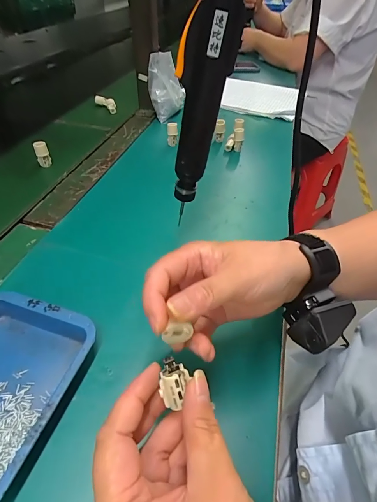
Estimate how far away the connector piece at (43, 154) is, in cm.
51.6
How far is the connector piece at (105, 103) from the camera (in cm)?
71.7
